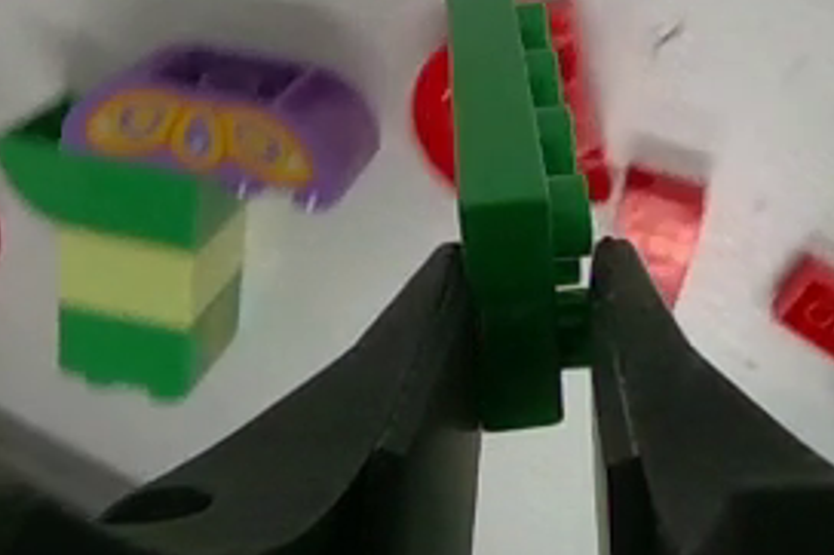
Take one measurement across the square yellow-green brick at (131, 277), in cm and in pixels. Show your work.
Actual size ~ 4.1 cm
Endpoints: (58, 286), (240, 264)
Size in pixels = sqrt((240 - 58)**2 + (286 - 264)**2) = 183 px
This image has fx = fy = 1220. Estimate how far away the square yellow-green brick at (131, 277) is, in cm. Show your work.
Distance from the camera = focal length * actual size / size in pixels = 1220 * 4.1 / 183 = 27.3 cm
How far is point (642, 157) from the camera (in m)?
0.28
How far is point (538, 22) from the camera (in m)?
0.17
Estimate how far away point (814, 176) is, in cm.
27.6
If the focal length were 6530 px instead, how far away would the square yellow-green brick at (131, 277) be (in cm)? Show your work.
Distance from the camera = focal length * actual size / size in pixels = 6530 * 4.1 / 183 = 146.3 cm
